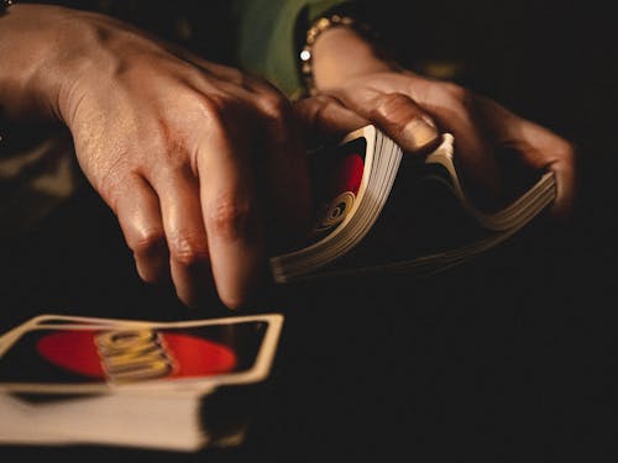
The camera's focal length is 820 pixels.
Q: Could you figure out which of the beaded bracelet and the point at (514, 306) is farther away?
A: The beaded bracelet.
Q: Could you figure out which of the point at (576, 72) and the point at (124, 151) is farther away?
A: The point at (576, 72).
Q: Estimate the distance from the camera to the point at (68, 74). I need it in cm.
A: 29.7 cm.
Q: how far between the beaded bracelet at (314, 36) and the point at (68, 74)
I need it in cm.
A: 17.4 cm.
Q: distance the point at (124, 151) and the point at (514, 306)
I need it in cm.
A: 14.5 cm.
